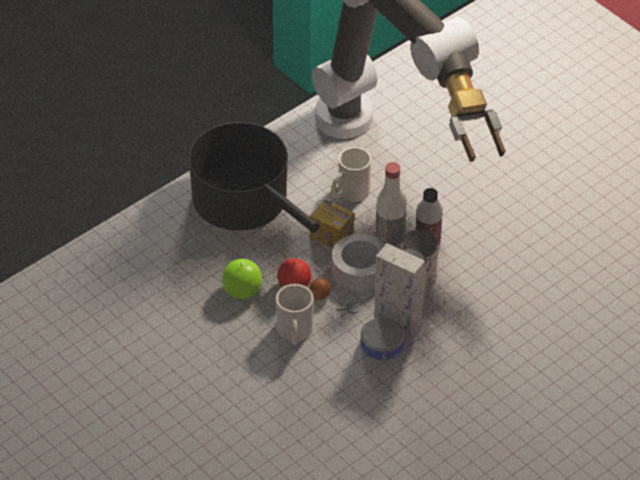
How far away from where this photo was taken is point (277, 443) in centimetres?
423.7

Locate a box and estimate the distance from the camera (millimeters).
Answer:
(399,288), 4334 millimeters

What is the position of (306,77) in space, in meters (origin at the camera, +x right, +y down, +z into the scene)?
(-0.037, -0.441, 6.184)

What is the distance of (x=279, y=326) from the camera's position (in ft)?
14.428

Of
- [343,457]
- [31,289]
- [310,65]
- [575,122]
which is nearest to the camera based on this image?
[343,457]

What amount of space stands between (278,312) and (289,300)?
5.6cm

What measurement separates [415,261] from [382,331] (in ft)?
0.548

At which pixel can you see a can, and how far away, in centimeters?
[382,338], 436.6 centimeters

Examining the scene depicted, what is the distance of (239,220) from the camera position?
458.1 cm

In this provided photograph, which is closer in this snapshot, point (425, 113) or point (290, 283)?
point (290, 283)

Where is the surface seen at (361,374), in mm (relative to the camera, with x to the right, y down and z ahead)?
(79, 257, 4350)

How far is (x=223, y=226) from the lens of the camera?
460.2cm

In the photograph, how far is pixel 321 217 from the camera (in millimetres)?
4544

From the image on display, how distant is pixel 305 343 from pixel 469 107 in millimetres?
554

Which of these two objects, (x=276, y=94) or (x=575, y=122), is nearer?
(x=575, y=122)

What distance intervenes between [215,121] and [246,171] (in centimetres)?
145.0

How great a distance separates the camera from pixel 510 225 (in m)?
4.617

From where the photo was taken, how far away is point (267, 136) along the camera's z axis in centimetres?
465.2

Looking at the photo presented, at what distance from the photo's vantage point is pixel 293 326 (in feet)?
14.227
